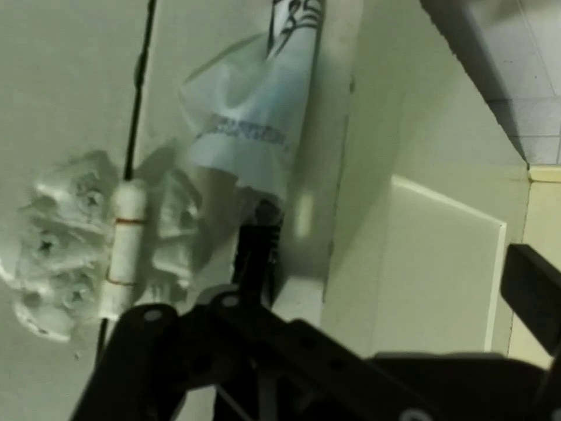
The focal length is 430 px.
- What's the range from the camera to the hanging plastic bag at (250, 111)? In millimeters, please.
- Approximately 150 millimeters
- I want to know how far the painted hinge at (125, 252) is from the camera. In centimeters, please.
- Approximately 12.7 centimeters
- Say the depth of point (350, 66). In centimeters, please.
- Approximately 15.6 centimeters
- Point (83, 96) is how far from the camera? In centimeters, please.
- Approximately 12.1 centimeters
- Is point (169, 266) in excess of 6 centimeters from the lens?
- Yes
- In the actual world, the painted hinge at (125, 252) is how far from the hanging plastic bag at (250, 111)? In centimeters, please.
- Approximately 6.2 centimeters
